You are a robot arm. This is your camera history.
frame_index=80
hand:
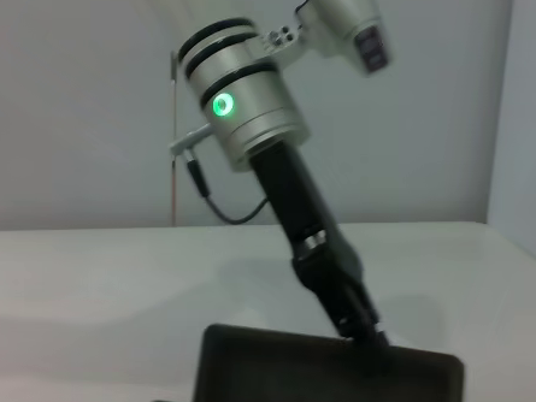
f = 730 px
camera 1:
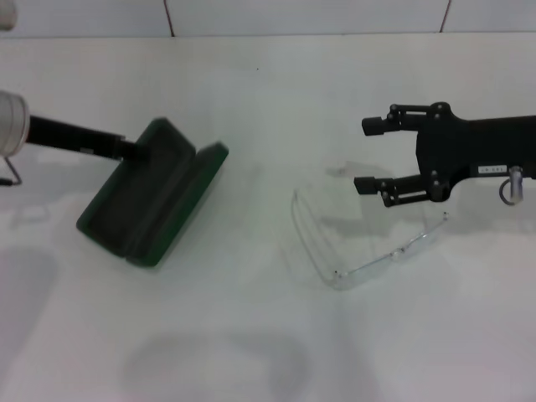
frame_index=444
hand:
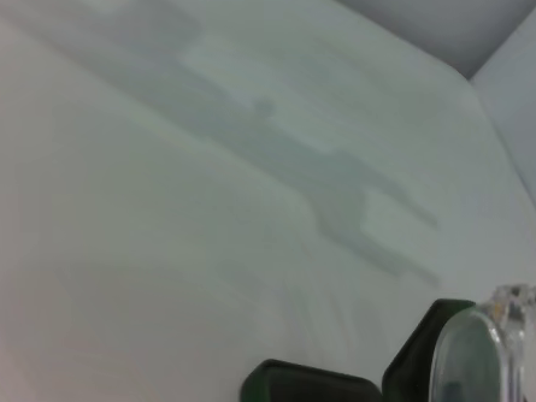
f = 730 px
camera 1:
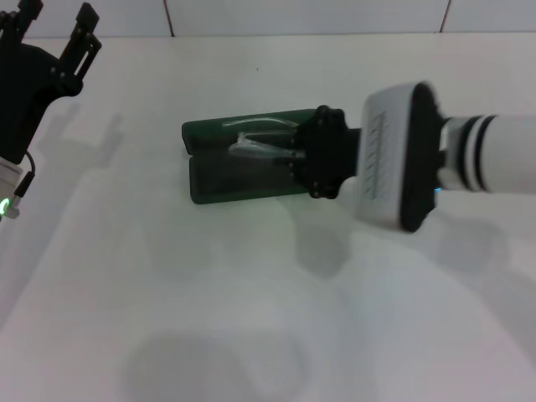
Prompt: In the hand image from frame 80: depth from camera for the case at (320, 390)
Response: 424 millimetres

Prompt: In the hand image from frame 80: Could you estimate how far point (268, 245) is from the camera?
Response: 738 millimetres

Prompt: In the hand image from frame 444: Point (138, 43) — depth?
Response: 417 millimetres

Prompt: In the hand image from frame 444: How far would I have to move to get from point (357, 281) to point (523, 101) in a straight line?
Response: 327 millimetres

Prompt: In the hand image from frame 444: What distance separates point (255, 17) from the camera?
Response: 533 millimetres

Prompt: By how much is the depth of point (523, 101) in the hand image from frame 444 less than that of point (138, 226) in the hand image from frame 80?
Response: 136 millimetres

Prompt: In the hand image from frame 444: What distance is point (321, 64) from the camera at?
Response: 547 millimetres

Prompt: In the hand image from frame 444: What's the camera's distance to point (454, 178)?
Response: 548 millimetres

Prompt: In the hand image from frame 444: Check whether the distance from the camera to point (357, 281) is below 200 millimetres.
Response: no

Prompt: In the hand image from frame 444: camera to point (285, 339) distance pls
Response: 325 millimetres

